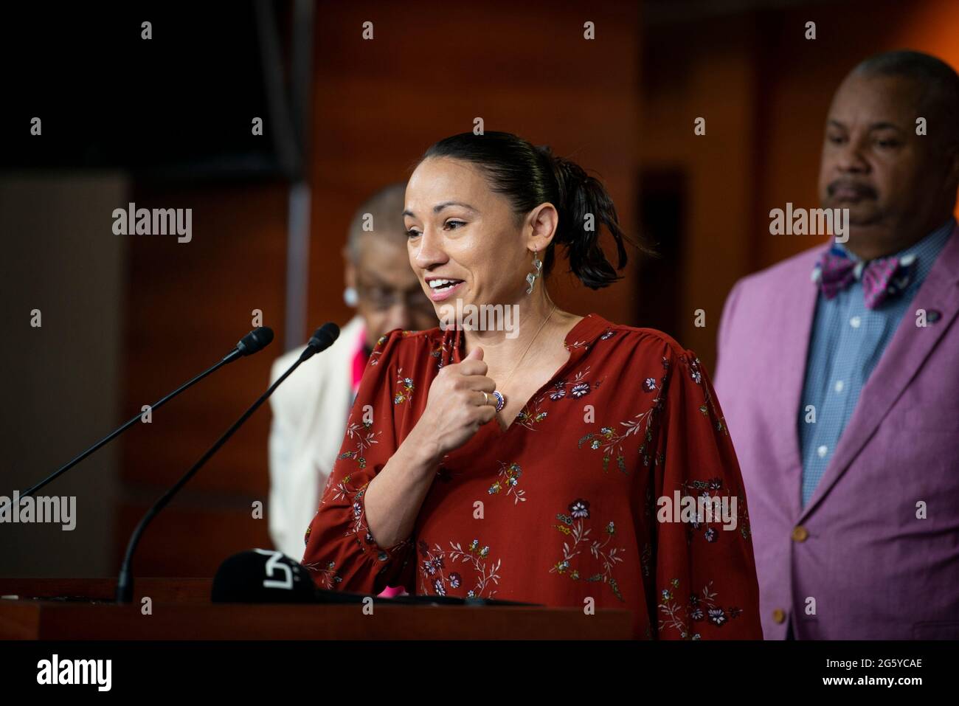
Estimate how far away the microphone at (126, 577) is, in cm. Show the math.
Edge pixels: (330, 322), (115, 595)
True size across the view ≈ 35.1 cm
Size in pixels = √((330 - 115)² + (595 - 322)²) = 347 px
Focal length ≈ 2960 px
Distance = focal length · true size / size in pixels = 2960 · 35.1 / 347 = 299.4 cm
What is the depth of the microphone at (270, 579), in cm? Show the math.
Edge pixels: (211, 585), (315, 585)
True size across the view ≈ 10.3 cm
Size in pixels = 315 - 211 = 104 px
Distance = focal length · true size / size in pixels = 2960 · 10.3 / 104 = 293.2 cm
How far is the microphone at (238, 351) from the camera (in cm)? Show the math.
Edge pixels: (20, 497), (271, 331)
True size across the view ≈ 32.4 cm
Size in pixels = √((271 - 20)² + (497 - 331)²) = 301 px
Distance = focal length · true size / size in pixels = 2960 · 32.4 / 301 = 318.6 cm
